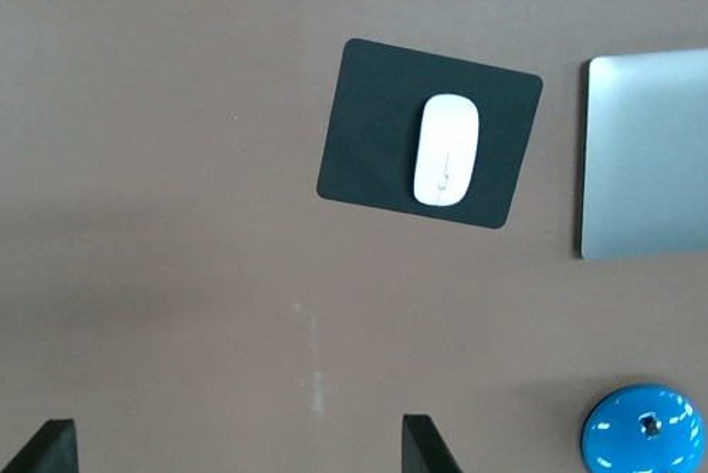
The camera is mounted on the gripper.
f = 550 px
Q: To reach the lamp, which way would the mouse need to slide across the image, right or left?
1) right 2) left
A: 1
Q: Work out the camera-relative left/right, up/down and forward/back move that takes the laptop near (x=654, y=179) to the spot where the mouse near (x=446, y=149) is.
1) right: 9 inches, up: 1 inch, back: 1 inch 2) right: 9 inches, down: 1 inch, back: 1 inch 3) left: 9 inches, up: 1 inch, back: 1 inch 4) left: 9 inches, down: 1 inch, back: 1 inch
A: 3
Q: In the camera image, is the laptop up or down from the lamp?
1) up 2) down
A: 1
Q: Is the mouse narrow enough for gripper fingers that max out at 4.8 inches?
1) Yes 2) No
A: 1
